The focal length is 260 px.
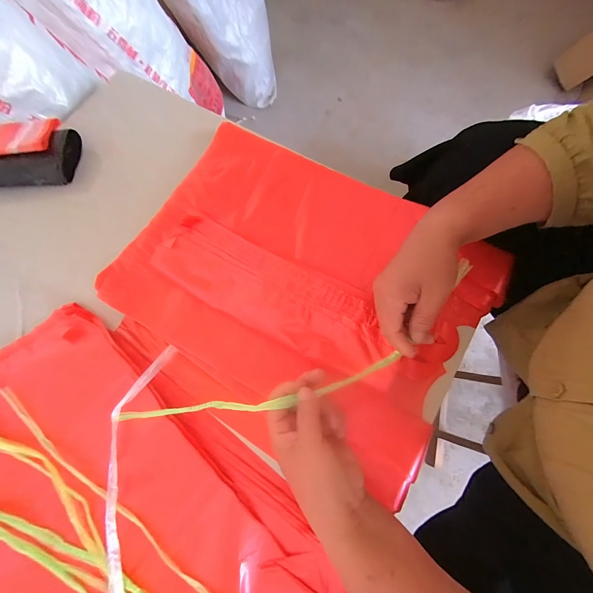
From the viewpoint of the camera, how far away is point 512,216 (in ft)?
0.930

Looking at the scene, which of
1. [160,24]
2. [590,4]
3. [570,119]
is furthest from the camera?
[590,4]

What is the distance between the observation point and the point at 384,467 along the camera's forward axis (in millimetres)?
322

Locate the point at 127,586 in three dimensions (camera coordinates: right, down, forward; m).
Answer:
(-0.179, 0.307, 0.278)

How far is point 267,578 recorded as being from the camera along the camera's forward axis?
0.923 ft

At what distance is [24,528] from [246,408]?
0.282m

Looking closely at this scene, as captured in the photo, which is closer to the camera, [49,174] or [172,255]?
[172,255]

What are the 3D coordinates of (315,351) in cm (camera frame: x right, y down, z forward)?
(2.5, 7.1, 33.9)

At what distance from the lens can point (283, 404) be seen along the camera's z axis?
10.62 inches

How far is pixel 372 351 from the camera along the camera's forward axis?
1.075ft

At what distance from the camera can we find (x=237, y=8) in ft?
2.453

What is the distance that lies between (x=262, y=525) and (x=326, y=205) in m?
0.437

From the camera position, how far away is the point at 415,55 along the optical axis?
1.038m

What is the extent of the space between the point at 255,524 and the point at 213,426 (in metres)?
0.116

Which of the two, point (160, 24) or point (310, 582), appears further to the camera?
point (160, 24)

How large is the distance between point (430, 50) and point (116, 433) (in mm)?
1579

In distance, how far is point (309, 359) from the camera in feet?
1.113

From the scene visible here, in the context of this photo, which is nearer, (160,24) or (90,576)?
(90,576)

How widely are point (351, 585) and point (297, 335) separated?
0.228 meters

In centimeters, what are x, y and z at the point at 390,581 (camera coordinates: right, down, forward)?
(7.5, 22.7, 20.8)

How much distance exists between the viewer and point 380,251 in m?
0.392

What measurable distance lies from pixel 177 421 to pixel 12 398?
0.199 meters

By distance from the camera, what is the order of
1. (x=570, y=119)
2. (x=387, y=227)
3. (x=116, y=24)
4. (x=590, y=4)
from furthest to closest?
(x=590, y=4), (x=116, y=24), (x=387, y=227), (x=570, y=119)
